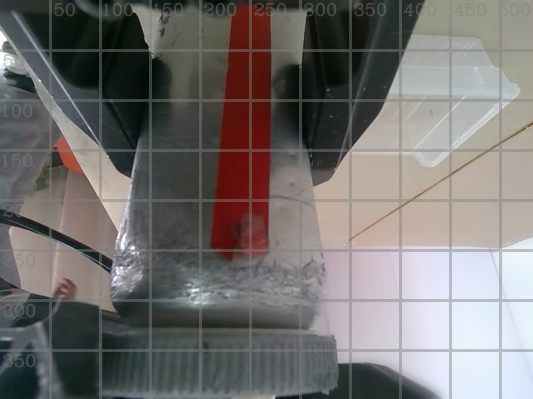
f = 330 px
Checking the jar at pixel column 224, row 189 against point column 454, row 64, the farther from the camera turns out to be point column 454, row 64.
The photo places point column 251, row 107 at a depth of 6.6cm.
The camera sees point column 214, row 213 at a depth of 5.8cm.
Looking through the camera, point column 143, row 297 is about 5.8cm away.
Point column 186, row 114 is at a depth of 6.6cm.
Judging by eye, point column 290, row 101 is 7.3cm from the camera.
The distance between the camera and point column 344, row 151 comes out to 7.4cm.
